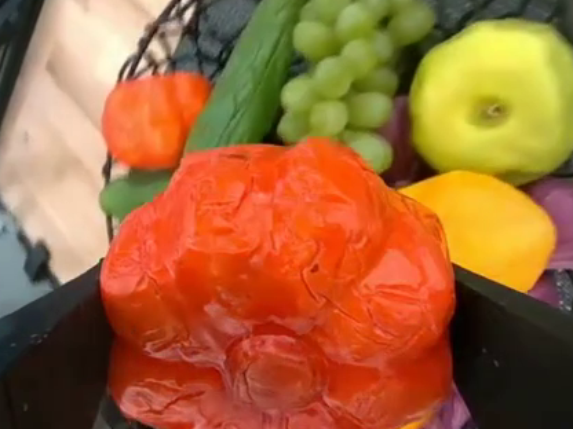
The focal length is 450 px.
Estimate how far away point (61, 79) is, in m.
0.516
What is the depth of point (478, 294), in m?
0.085
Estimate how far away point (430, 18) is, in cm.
21.7
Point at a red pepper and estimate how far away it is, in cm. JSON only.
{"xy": [274, 286], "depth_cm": 7.6}
